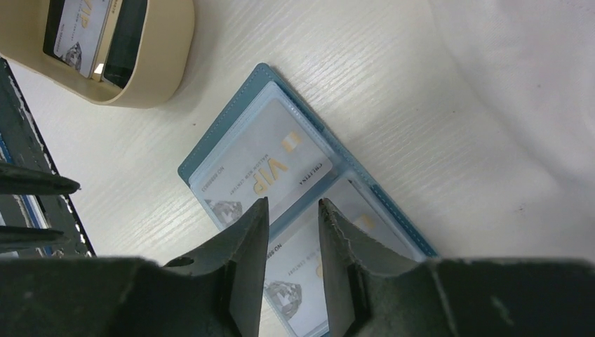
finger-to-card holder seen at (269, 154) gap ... 45 mm
